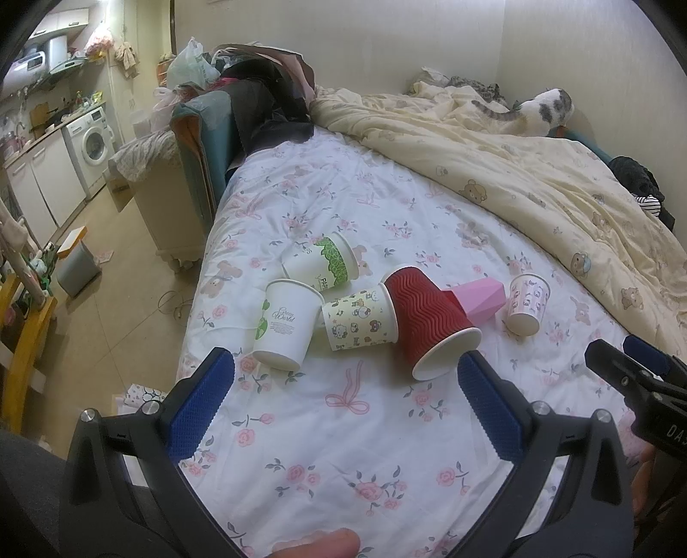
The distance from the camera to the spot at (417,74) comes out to 47 in.
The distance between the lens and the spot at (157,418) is 2 in.
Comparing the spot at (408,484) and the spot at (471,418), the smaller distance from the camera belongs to the spot at (408,484).
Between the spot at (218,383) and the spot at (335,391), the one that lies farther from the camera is the spot at (335,391).
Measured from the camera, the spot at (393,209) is 20 in away.
